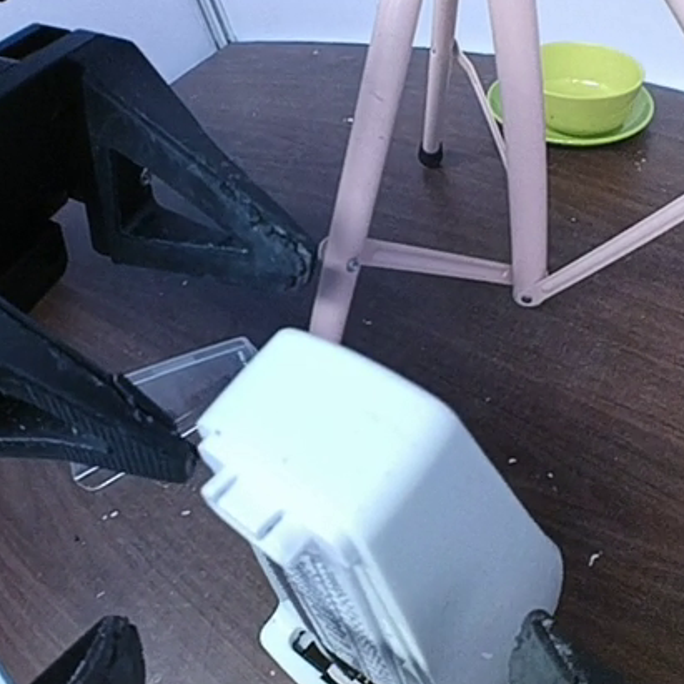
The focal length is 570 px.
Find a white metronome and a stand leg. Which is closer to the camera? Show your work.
White metronome: pixel (403, 558), depth ≈ 8.6 cm
Stand leg: pixel (330, 317), depth ≈ 20.7 cm
Compare the depths: 8.6 < 20.7
Answer: white metronome
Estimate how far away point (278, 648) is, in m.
0.19
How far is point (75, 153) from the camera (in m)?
0.14
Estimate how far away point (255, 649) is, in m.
0.25
